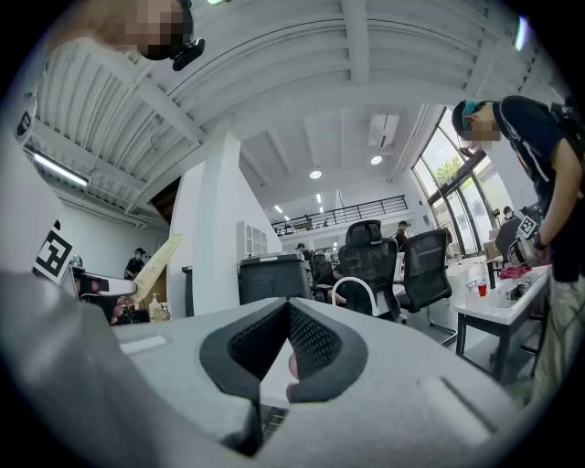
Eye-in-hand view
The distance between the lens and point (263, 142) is 4.69 m.
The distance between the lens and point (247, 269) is 1.01 m.
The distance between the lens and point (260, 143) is 4.75 m.
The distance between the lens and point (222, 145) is 1.06 m.
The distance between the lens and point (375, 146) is 4.59 m.
